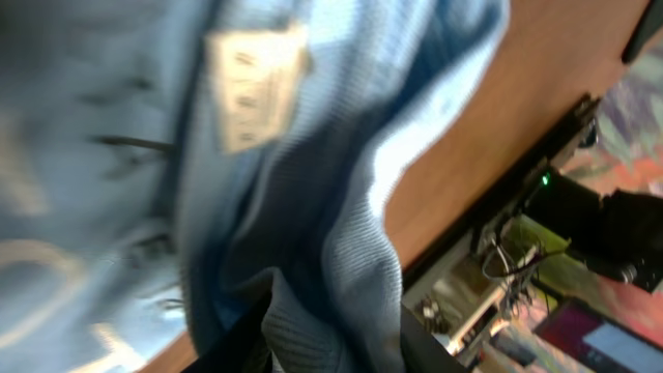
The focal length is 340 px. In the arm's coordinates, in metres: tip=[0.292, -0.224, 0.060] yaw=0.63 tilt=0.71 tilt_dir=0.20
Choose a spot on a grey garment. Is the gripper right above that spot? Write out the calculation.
Grey garment: at (282, 202)
Going straight down, the gripper lands at: (255, 215)
Offset right in the image ≈ 0.011 m
Offset up in the image ≈ 0.000 m
Image right, in the arm's axes = (cos(yaw), sin(yaw)) = (cos(0.63), sin(0.63)) = (0.808, 0.589)
Image up, in the arm's axes = (-sin(yaw), cos(yaw)) = (-0.589, 0.808)
Move = offset right × image right + offset up × image up = 0.011 × (0.808, 0.589) + 0.000 × (-0.589, 0.808) = (0.009, 0.006) m
Goal = tip + move = (0.292, -0.224) + (0.009, 0.006) = (0.301, -0.218) m
Distance to move = √(0.009² + 0.006²) = 0.011 m
Lined up (within 0.02 m)? 0.011 < 0.02, so yes
